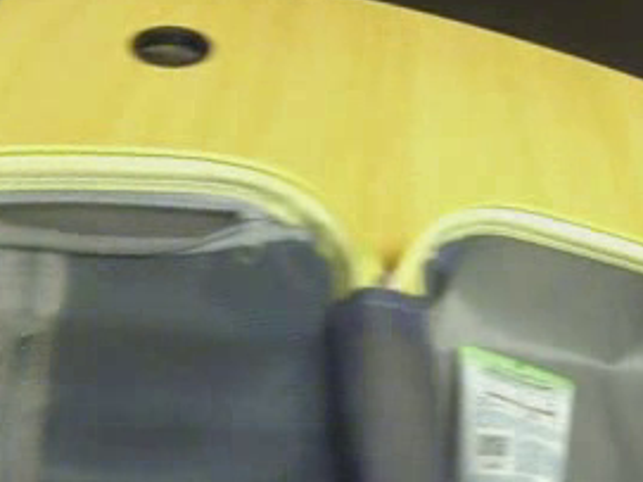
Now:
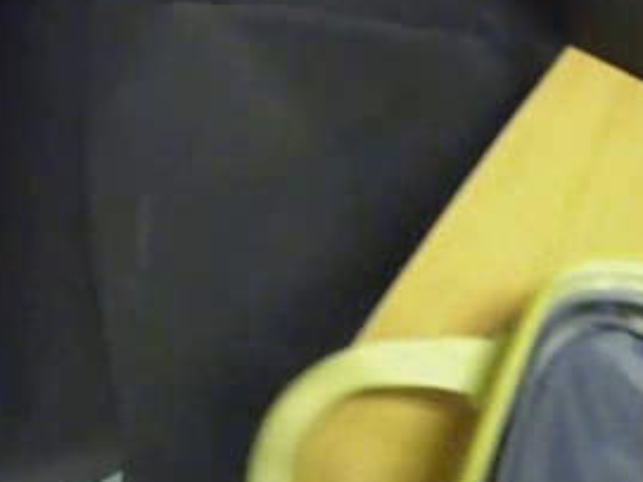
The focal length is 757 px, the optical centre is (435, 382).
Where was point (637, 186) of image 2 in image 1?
[81, 68]
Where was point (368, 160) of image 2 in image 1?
out of view
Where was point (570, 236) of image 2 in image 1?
out of view
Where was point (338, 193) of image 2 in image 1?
out of view
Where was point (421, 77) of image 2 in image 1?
out of view
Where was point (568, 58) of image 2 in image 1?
out of view
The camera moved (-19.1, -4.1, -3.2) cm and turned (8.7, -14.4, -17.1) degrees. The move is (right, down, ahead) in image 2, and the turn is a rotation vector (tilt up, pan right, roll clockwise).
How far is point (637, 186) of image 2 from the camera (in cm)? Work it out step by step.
In image 1: (81, 68)
Lens distortion: too large to triangulate
Depth: about 50.2 cm
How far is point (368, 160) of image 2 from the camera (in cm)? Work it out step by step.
In image 1: out of view, so can't triangulate
Depth: about 67.7 cm
